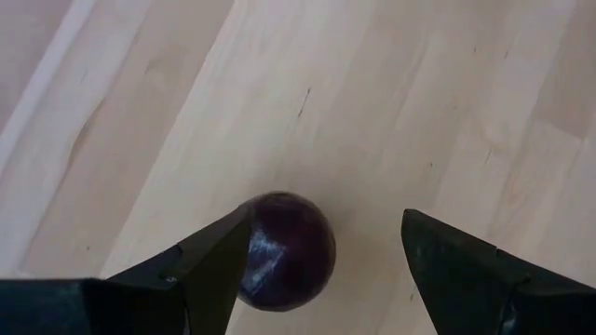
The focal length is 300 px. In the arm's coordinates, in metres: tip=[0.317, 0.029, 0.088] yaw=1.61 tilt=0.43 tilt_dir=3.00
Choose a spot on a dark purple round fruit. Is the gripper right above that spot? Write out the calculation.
Dark purple round fruit: pixel (284, 249)
Spot straight below the gripper: (310, 213)
Offset right in the picture ≈ -0.016 m
Offset up in the picture ≈ -0.017 m
Picture right, in the arm's axes = (cos(yaw), sin(yaw)) = (cos(1.61), sin(1.61)) = (-0.039, 0.999)
Picture up, in the arm's axes = (-sin(yaw), cos(yaw)) = (-0.999, -0.039)
Move = offset right × picture right + offset up × picture up = -0.016 × (-0.039, 0.999) + (-0.017) × (-0.999, -0.039) = (0.018, -0.015) m
New position = tip + move = (0.317, 0.029) + (0.018, -0.015) = (0.335, 0.014) m
Length of the move = √(0.018² + (-0.015)²) = 0.023 m
Lined up (within 0.02 m)? 0.023 ≥ 0.02, so no
